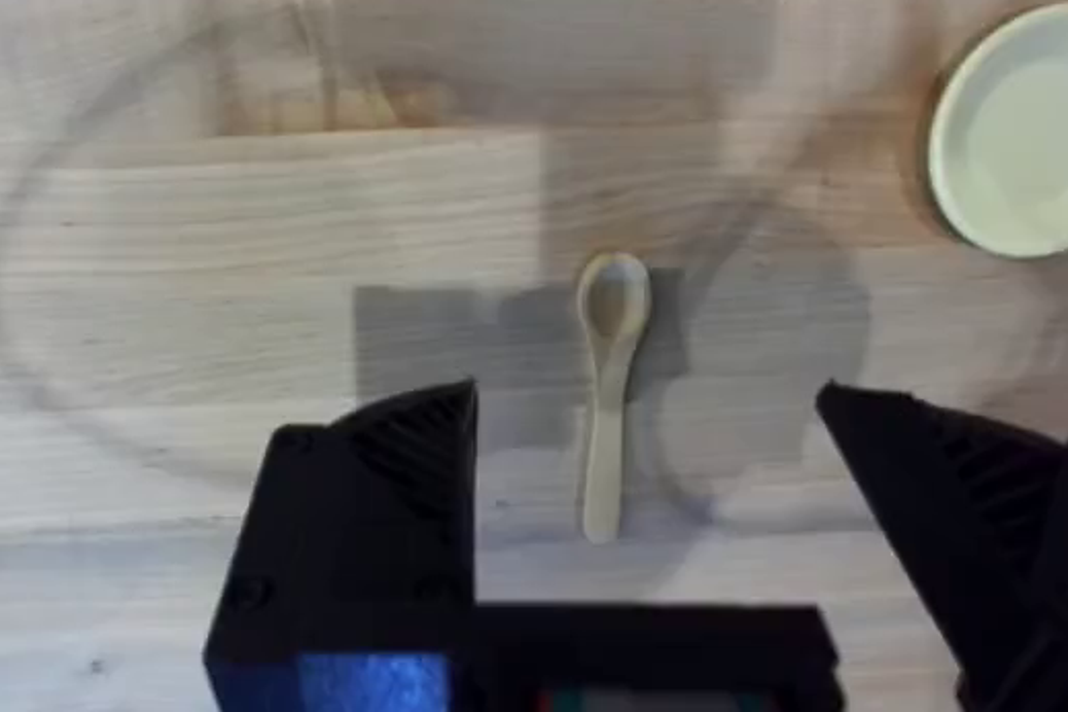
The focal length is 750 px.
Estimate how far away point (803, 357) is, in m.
0.28
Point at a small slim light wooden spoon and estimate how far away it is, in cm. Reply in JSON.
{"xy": [614, 280], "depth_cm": 26.1}
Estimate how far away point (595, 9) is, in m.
0.24
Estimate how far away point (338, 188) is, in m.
0.25
